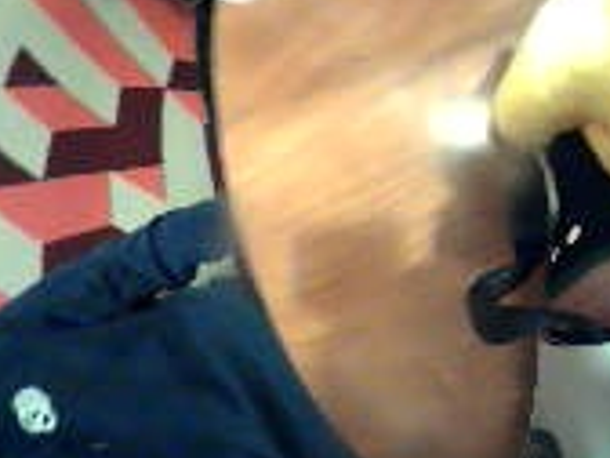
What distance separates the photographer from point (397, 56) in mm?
90

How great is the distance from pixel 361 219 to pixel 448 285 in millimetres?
42

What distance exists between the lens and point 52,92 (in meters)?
0.899

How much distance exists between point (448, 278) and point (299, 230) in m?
0.066

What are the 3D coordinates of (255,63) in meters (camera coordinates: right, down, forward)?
(-0.026, -0.085, 0.128)

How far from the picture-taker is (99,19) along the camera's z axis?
1.091m

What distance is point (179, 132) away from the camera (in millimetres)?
1462

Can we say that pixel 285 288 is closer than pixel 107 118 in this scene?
Yes

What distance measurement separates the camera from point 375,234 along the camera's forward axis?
11.0 cm

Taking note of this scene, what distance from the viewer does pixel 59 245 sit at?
85.1 centimetres

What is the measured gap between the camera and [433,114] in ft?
0.291

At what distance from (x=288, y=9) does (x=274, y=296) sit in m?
0.147

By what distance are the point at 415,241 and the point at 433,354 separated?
47mm

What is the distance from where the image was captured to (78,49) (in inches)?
39.34

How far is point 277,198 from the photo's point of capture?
0.134m

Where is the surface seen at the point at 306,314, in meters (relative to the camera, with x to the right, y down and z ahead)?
(0.001, 0.041, 0.135)

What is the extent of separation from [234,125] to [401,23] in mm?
99

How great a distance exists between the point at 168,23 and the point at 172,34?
0.110 meters

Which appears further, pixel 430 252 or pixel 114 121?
pixel 114 121

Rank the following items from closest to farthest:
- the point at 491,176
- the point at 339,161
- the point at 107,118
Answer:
the point at 491,176 < the point at 339,161 < the point at 107,118

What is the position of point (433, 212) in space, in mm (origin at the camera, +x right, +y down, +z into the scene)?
(46, -5, 96)

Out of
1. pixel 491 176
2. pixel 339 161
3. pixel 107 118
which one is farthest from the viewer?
pixel 107 118

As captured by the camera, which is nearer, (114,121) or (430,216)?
(430,216)
